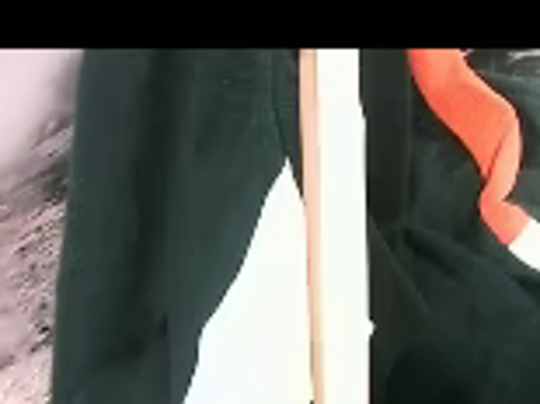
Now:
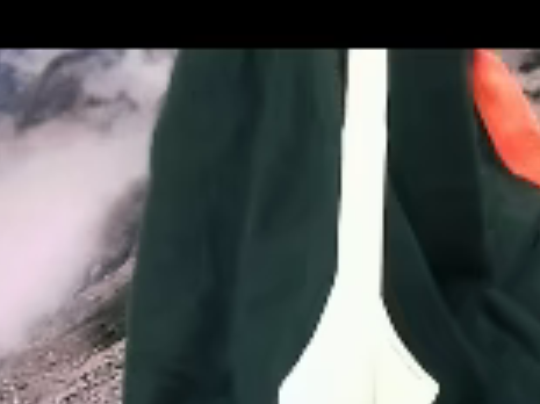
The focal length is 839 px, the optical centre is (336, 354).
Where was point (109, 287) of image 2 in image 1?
[63, 142]
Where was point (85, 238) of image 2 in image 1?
[37, 93]
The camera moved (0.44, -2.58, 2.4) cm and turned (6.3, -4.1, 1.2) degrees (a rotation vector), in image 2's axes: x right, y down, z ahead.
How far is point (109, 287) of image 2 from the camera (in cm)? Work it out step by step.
Match in image 1: (63, 142)
Lens distortion: small
Corrected for the turn = (63, 142) rotated by (-6.3, 4.1, -1.2) degrees = (130, 246)
Parallax in y = 246 − 287 = -41 px
Pixels from centre = 246 − 354 = -108 px
Depth = (focal length × move down − pixels from centre × move ahead) ÷ parallax = (839 × (-2.58) − (-108) × 2.4) ÷ (-41) = (-2164.62 − (-259.2)) ÷ (-41) = -1905.42 ÷ (-41) = 46.5 cm
